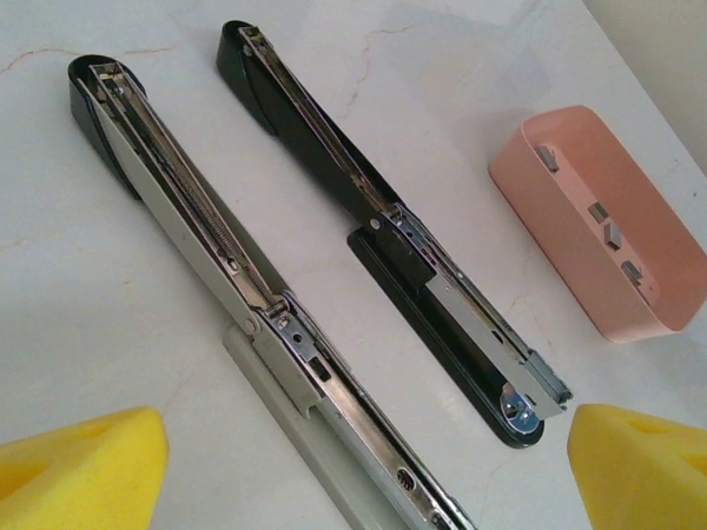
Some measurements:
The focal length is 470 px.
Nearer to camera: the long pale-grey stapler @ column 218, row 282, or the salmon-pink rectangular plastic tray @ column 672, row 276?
Pretty sure it's the long pale-grey stapler.
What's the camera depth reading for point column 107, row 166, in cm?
Depth: 21.3 centimeters.
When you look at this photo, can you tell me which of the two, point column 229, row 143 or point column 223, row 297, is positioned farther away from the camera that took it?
Probably point column 229, row 143.
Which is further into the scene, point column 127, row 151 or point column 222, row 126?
Point column 222, row 126 is the more distant one.
